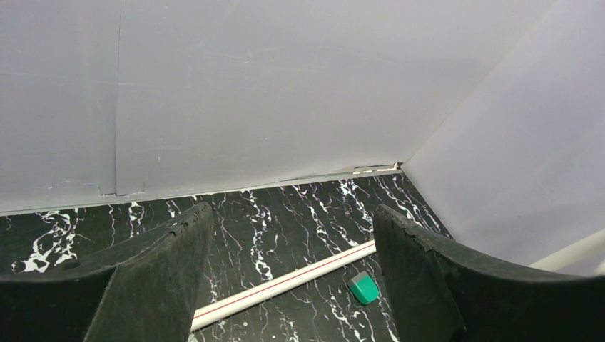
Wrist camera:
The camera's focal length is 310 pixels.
Lateral shift needed to align the end effector with the white fitting seen at [230, 306]? Give it in mm. Use signs: + is right. -98
After going 48 mm forward, am I still short of the white fitting seen at [230, 306]? yep
